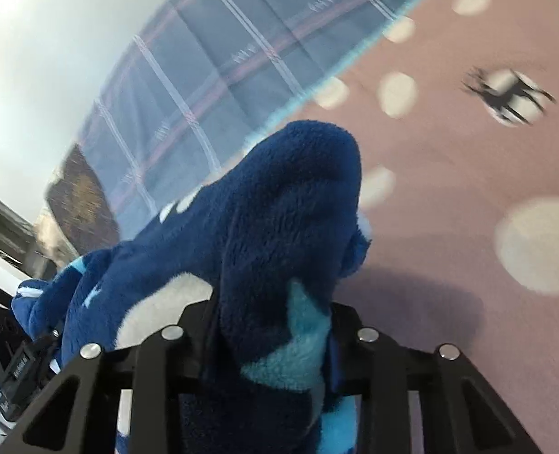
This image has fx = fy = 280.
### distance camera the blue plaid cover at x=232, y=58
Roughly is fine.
About 65 cm.

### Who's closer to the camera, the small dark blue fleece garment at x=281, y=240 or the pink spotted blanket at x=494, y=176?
The small dark blue fleece garment.

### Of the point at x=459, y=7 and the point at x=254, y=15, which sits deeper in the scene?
The point at x=254, y=15.

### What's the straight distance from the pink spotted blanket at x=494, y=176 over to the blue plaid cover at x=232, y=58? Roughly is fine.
About 70 cm.

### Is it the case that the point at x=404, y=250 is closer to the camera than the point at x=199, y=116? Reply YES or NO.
YES.

